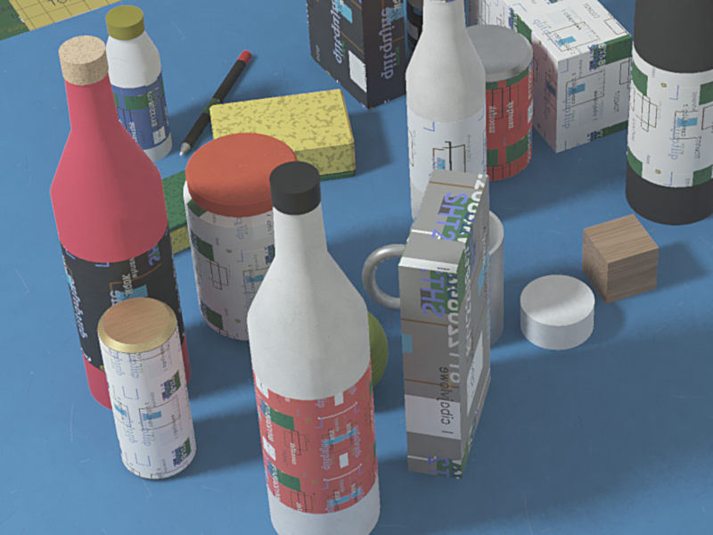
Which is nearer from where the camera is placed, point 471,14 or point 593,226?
point 593,226

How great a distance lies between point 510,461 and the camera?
1426 millimetres

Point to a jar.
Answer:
(232,224)

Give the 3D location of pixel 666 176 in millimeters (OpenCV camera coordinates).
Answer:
(240, -70, 1567)

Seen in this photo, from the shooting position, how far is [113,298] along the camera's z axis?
1399 mm

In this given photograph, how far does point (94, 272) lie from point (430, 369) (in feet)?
0.788

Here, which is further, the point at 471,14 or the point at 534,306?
the point at 471,14

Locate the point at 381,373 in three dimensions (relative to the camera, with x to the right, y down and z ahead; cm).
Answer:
(1.8, 7.6, 145.6)

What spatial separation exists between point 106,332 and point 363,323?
7.50 inches

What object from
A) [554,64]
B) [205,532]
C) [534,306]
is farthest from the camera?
[554,64]

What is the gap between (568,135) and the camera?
166.4 cm

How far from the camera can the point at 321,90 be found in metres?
1.749

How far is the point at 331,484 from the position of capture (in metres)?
1.329

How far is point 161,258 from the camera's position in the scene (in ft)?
4.596

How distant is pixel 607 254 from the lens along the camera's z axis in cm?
151.6

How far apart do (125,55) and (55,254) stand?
0.168m

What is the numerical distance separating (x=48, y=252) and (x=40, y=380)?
14.2cm

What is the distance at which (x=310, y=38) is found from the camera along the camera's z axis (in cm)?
176.8
